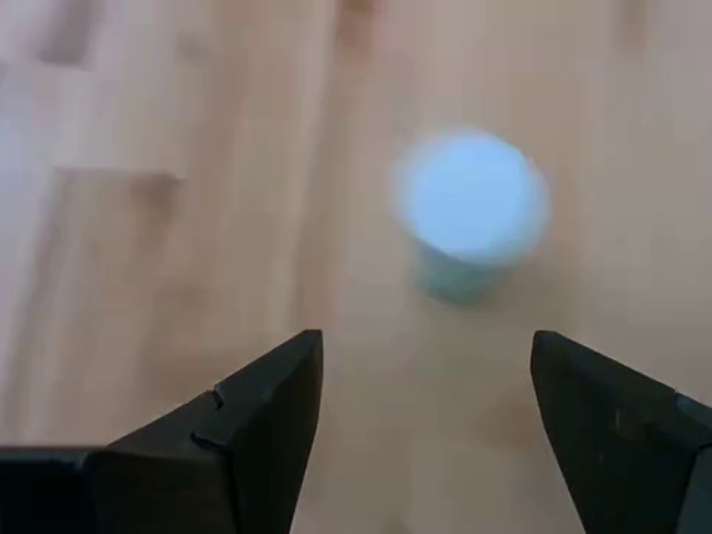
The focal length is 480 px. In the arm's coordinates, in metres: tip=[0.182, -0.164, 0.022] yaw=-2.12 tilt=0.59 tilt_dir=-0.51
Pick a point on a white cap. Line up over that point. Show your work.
White cap: pixel (469, 211)
Spot straight below the gripper: (430, 363)
Error right in the picture ≈ 0.005 m
Error up in the picture ≈ 0.026 m
Picture right, in the arm's axes = (cos(yaw), sin(yaw)) = (cos(-2.12), sin(-2.12)) = (-0.522, -0.853)
Picture up, in the arm's axes = (-sin(yaw), cos(yaw)) = (0.853, -0.522)
Move = error right · picture right + error up · picture up = 0.005 · (-0.522, -0.853) + 0.026 · (0.853, -0.522) = (0.020, -0.018) m
New position = tip + move = (0.182, -0.164) + (0.020, -0.018) = (0.202, -0.182) m
Length of the move = √(0.020² + (-0.018)²) = 0.027 m
Lined up to begin with (within 0.02 m)? 0.027 ≥ 0.02, so no
